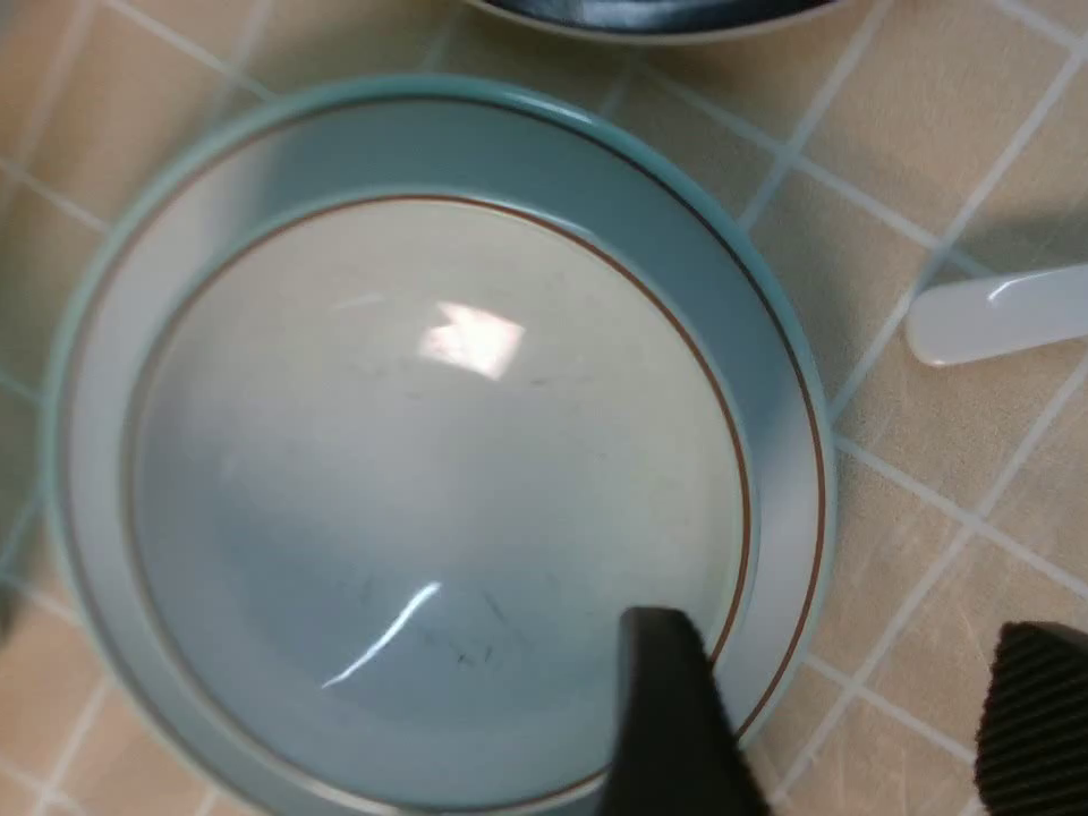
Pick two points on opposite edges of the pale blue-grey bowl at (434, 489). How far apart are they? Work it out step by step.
Real span ≈ 16.9 cm
Edge pixels: (51, 445), (827, 445)
Span in pixels = 827 − 51 = 776 px
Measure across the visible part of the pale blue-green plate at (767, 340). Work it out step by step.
Real span ≈ 16.8 cm
Edge pixels: (50, 445), (824, 445)
Span in pixels = 824 − 50 = 774 px
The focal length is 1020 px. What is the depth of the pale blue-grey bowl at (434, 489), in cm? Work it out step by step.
Distance from the camera = focal length × real span ÷ span in pixels = 1020 × 16.9 ÷ 776 = 22.2 cm
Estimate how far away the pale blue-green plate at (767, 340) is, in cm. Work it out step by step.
Distance from the camera = focal length × real span ÷ span in pixels = 1020 × 16.8 ÷ 774 = 22.1 cm
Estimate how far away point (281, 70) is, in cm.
22.9
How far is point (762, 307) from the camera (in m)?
0.21
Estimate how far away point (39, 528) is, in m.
0.25
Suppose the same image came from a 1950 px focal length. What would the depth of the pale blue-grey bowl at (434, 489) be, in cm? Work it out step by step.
Distance from the camera = focal length × real span ÷ span in pixels = 1950 × 16.9 ÷ 776 = 42.5 cm
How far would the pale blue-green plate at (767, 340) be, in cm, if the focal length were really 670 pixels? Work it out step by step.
Distance from the camera = focal length × real span ÷ span in pixels = 670 × 16.8 ÷ 774 = 14.5 cm
